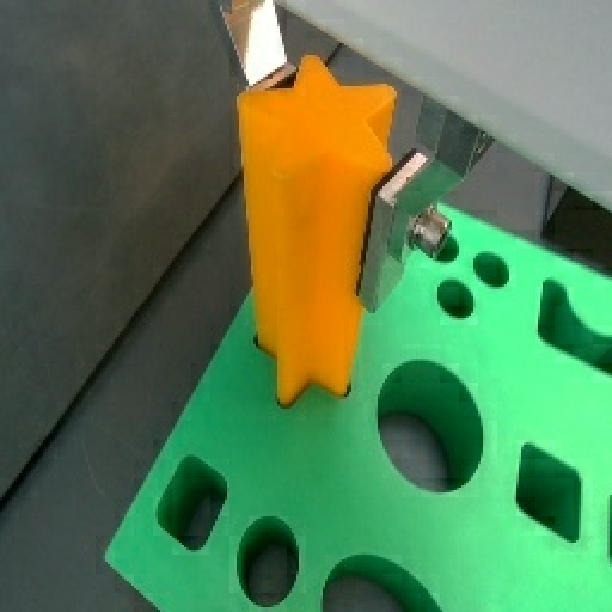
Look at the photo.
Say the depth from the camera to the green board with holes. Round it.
The camera is 20 cm from the green board with holes.

